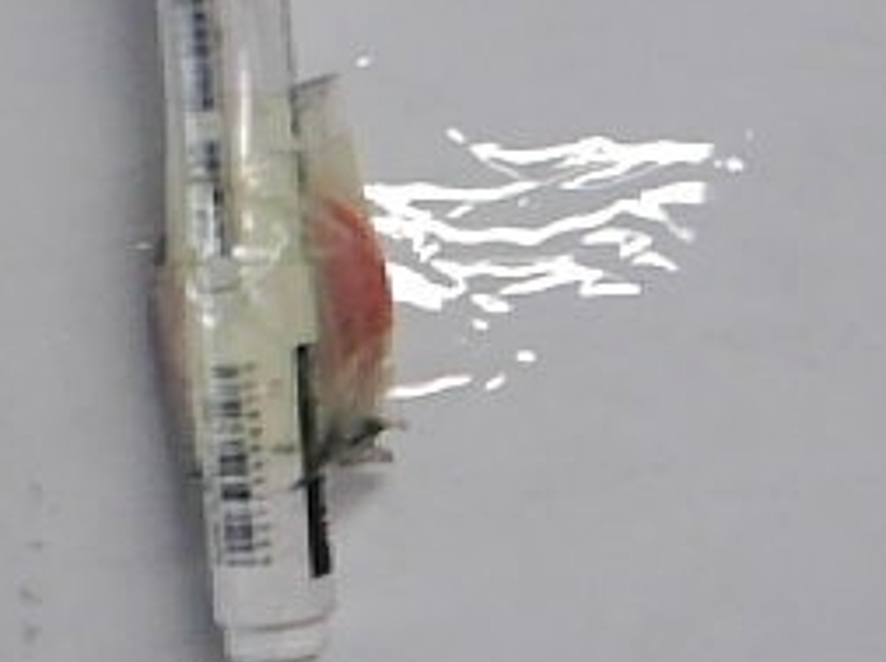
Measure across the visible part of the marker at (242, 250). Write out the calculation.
Real size ≈ 1.7 cm
Edges: (164, 257), (303, 245)
Size in pixels = sqrt((303 - 164)^2 + (257 - 245)^2) = 140 px
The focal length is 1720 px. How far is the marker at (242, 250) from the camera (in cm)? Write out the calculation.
Depth = focal length * real size / size in pixels = 1720 * 1.7 / 140 = 20.9 cm
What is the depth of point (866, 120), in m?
0.245
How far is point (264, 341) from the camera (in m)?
0.202
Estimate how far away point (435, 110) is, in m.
0.229
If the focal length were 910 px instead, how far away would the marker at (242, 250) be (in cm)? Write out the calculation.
Depth = focal length * real size / size in pixels = 910 * 1.7 / 140 = 11.1 cm
